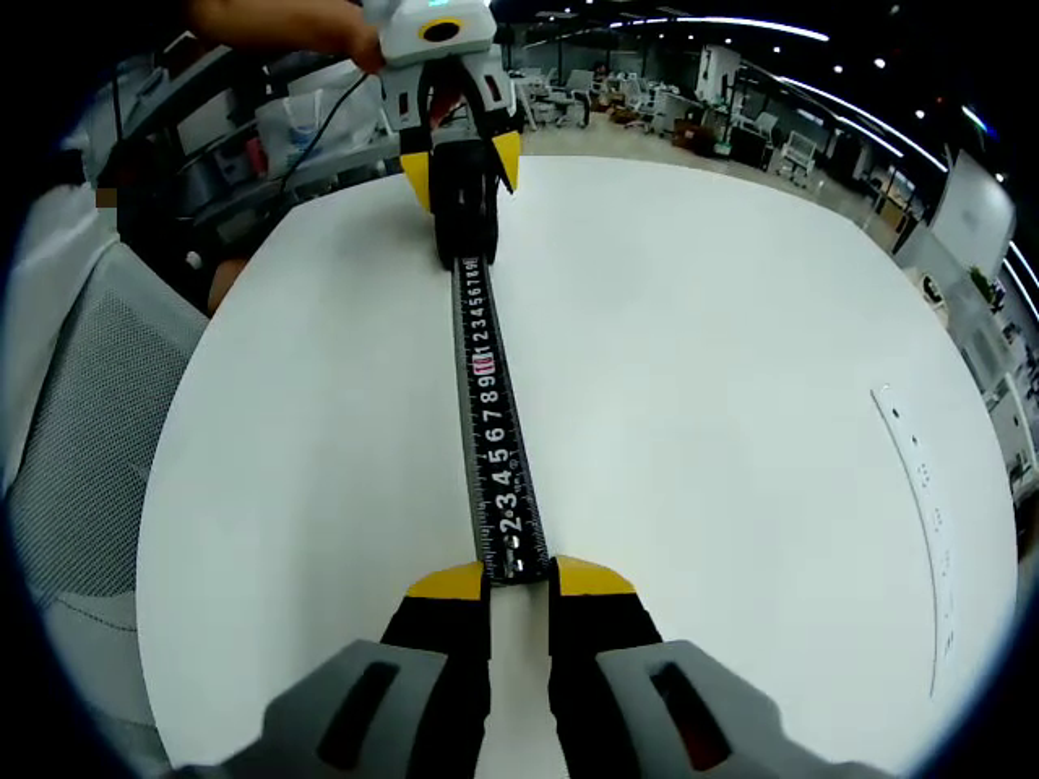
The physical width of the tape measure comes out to 2.4 cm.
